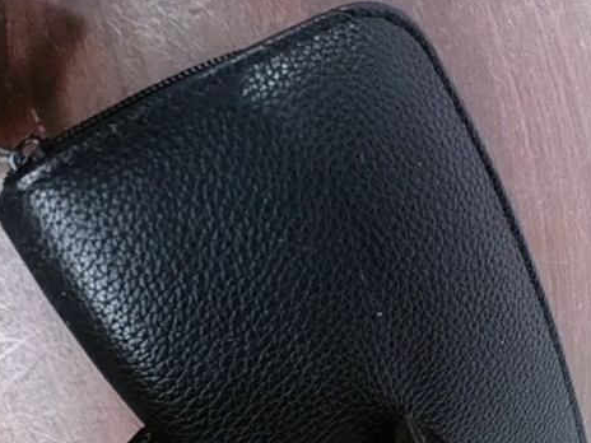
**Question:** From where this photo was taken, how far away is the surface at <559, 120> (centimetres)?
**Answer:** About 15.1 cm.

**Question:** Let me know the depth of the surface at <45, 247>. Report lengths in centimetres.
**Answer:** About 7.6 cm.

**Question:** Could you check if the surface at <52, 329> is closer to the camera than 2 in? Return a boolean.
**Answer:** False

